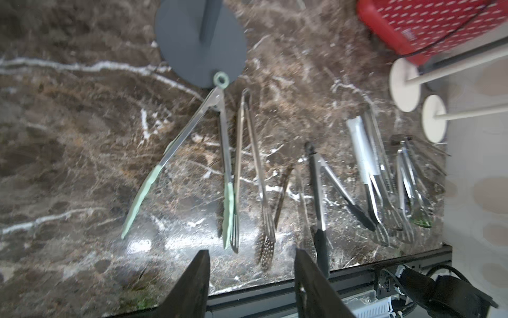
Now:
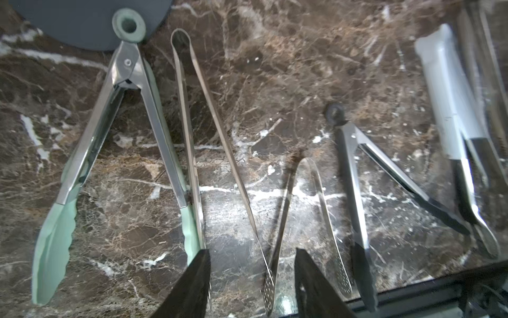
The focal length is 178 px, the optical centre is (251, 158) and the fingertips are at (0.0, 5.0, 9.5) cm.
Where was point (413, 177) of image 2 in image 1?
[347, 192]
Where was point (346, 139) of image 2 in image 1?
[315, 162]
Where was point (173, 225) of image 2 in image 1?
[213, 198]
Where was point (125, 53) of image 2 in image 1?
[217, 92]
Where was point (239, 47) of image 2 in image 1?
[267, 102]
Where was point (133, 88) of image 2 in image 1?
[216, 110]
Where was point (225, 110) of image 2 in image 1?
[256, 133]
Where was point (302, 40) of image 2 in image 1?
[297, 107]
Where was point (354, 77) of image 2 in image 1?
[320, 131]
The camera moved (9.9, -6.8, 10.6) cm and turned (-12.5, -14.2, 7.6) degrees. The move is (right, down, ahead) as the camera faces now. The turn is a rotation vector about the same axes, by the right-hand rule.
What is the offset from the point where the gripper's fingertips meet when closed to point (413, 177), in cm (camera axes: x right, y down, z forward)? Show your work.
Match in image 1: (347, 192)
Lens distortion: small
With the camera's turn undone = (347, 192) rotated by (12.5, 14.2, -7.6) degrees = (415, 137)
Disparity in y = 137 − 177 = -40 px
Pixels from centre = 137 − 158 = -21 px
Depth = (focal length × move down − pixels from centre × move ahead) / disparity = (178 × (-6.8) − (-21) × 10.6) / (-40) = (-1210.4 − (-222.6)) / (-40) = -987.8 / (-40) = 24.7 cm
Right of the camera ≈ 22.5 cm
Down from the camera ≈ 2.4 cm
Offset = (right, down, depth) − fingertips = (22.5, 2.4, 24.7) − (0.0, 5.0, 9.5) = (22.5, -2.6, 15.2) cm
Between the fingers? no
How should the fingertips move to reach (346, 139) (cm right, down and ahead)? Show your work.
Match in image 1: (315, 162)
Lens distortion: small, but non-square pixels can throw off triangulation
Estimated depth ≈ 19.2 cm
Right of the camera = (x − centre x) × depth / focal length = (346 − 251) × 19.2 / 178 = 10.2 cm
Down from the camera = (y − centre y) × depth / focal length = (139 − 158) × 19.2 / 178 = -2.0 cm
Offset = (right, down, depth) − fingertips = (10.2, -2.0, 19.2) − (0.0, 5.0, 9.5) = (10.2, -7.0, 9.7) cm
Between the fingers? no
